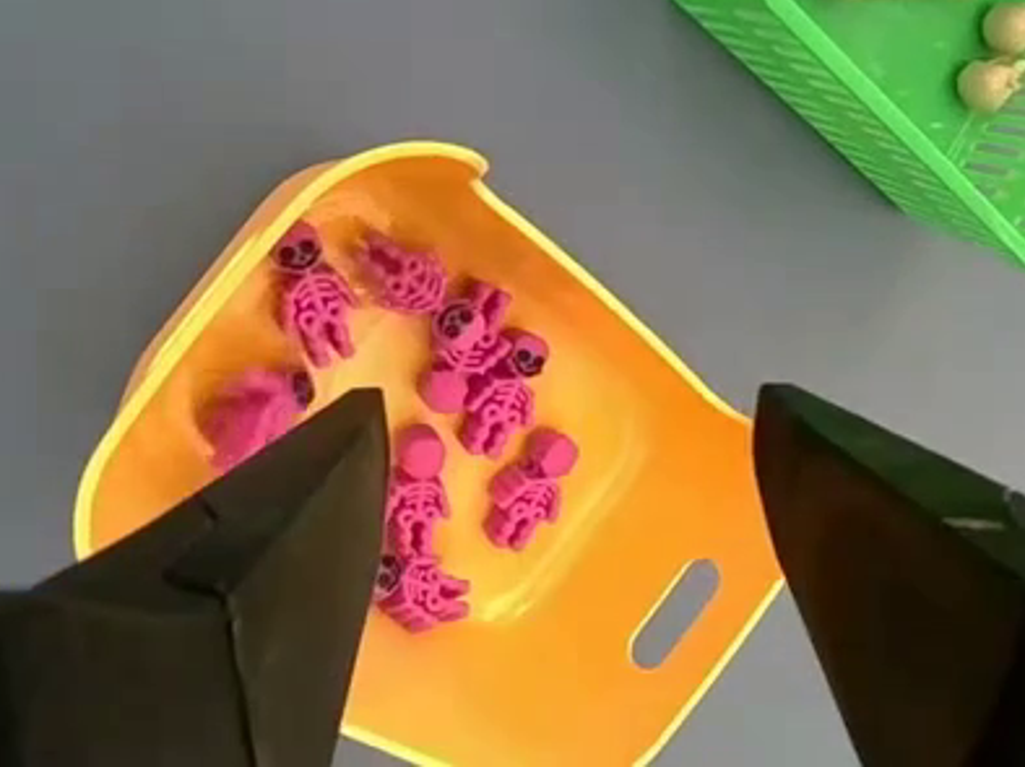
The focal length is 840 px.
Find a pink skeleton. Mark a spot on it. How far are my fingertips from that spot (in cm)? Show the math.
Where the fingertips would meet: at (576, 446), depth ≈ 10.9 cm
Pink skeleton: at (318, 300), depth ≈ 18.9 cm
Forward = object depth − fingertip depth = 18.9 − 10.9 = 8.0 cm
Right of the fingertips ≈ -5.0 cm
Down from the fingertips ≈ -1.9 cm
Straight-line distance = √(forward² + right² + down²) = √(8.0² + (-5.0)² + (-1.9)²) = 9.6 cm
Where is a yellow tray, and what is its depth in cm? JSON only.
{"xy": [508, 690], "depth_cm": 21.5}
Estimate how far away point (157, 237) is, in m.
0.184
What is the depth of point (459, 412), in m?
0.216
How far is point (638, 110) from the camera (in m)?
0.225
